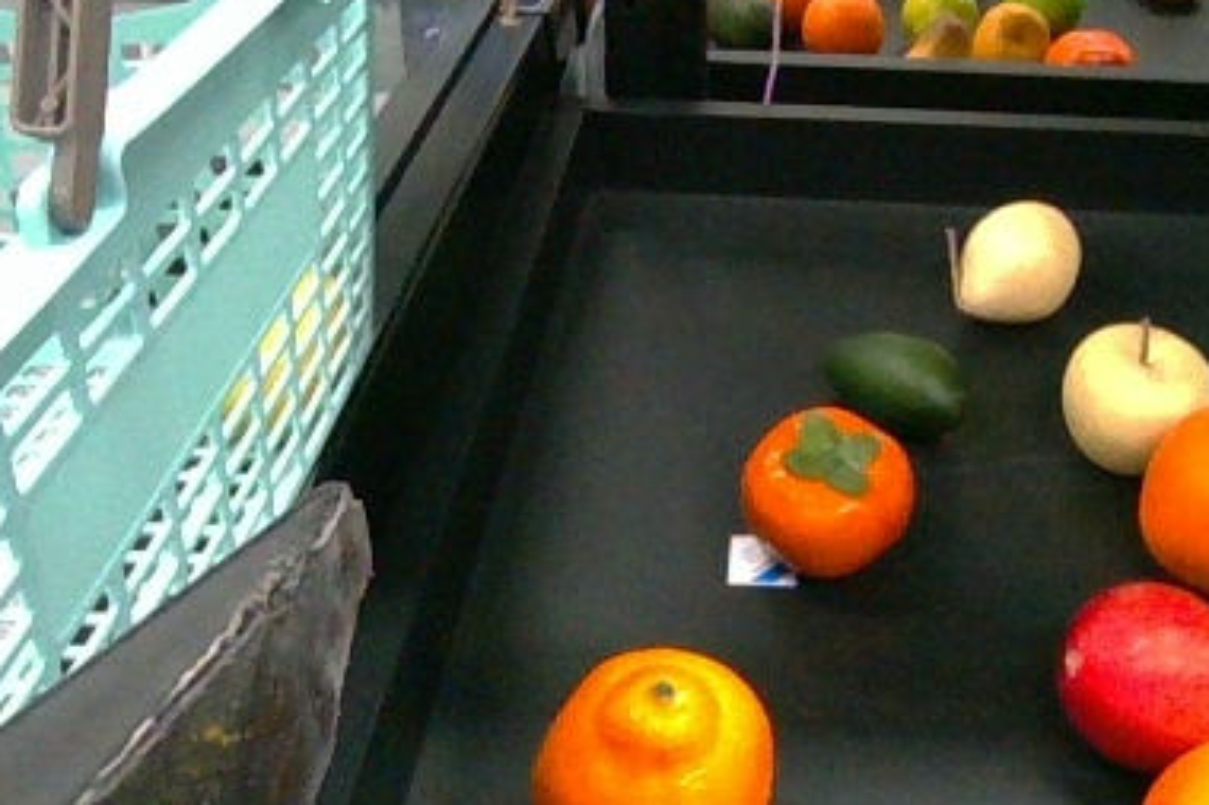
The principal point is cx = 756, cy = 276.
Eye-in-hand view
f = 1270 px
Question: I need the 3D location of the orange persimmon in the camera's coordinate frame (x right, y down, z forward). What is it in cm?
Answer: (3.6, 10.8, 62.4)

